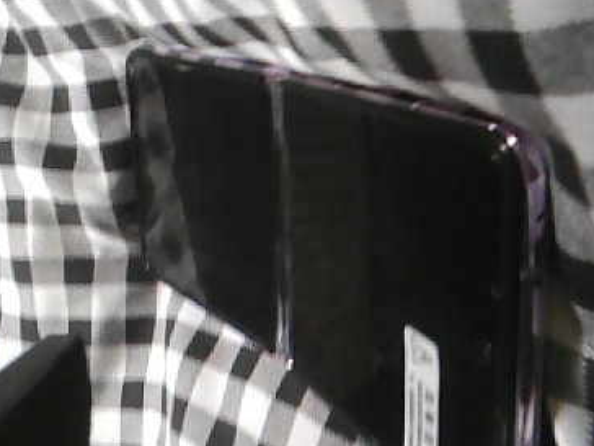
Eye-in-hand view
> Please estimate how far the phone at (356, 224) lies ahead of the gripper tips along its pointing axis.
4.2 cm
